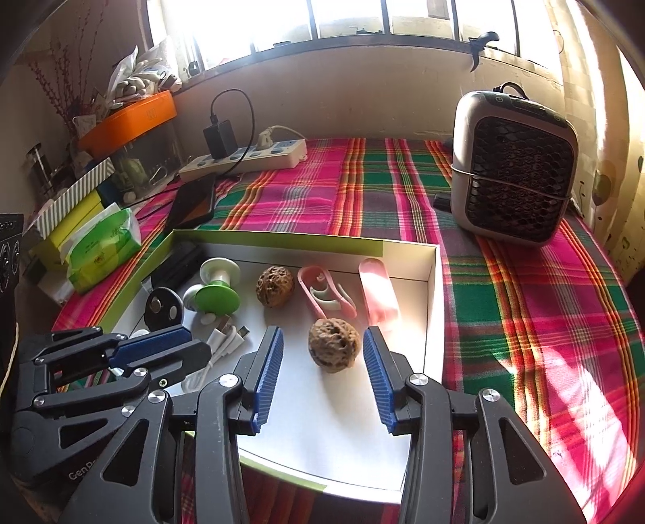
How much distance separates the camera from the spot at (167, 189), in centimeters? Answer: 41.9 cm
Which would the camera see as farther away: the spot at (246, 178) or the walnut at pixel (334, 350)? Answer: The spot at (246, 178)
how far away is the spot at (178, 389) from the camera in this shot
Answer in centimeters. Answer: 13.9 cm
